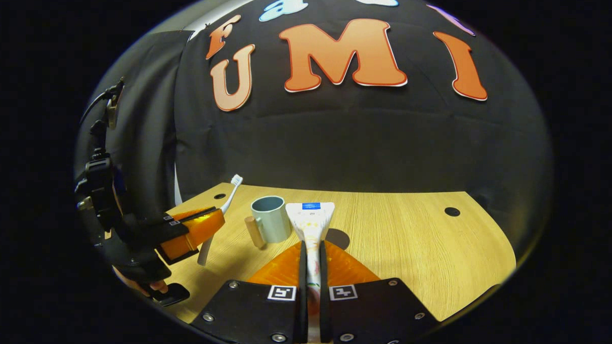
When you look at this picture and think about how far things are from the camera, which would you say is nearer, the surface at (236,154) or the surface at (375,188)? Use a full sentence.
Comparing the surface at (236,154) with the surface at (375,188), the nearer to the camera is the surface at (375,188).
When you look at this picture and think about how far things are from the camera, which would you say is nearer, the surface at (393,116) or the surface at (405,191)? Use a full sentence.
Comparing the surface at (393,116) with the surface at (405,191), the nearer to the camera is the surface at (393,116).
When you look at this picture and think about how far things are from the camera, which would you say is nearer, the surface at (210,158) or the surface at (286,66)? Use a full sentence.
Comparing the surface at (210,158) with the surface at (286,66), the nearer to the camera is the surface at (286,66).
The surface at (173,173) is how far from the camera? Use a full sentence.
The distance from the camera to the surface at (173,173) is 28.3 inches.
